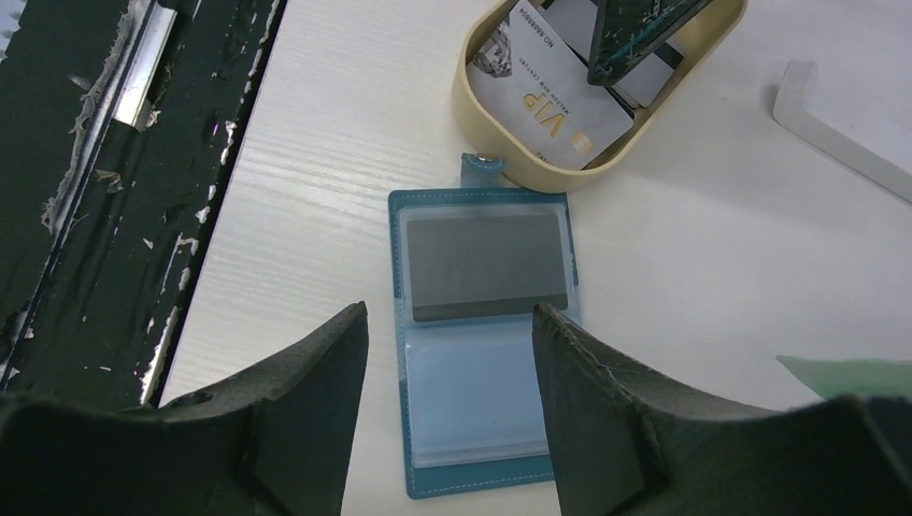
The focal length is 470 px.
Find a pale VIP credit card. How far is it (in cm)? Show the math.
Location: (561, 113)
Opposite edges: (491, 38), (598, 154)
Span in pixels = √((598 − 491)² + (154 − 38)²) = 158 px
True span ≈ 9.4 cm
Distance = focal length × true span ÷ span in pixels = 470 × 9.4 ÷ 158 = 28.0 cm
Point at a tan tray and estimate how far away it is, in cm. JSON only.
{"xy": [540, 176], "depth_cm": 24.8}
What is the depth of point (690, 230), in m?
0.285
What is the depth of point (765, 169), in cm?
30.2
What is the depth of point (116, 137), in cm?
23.7
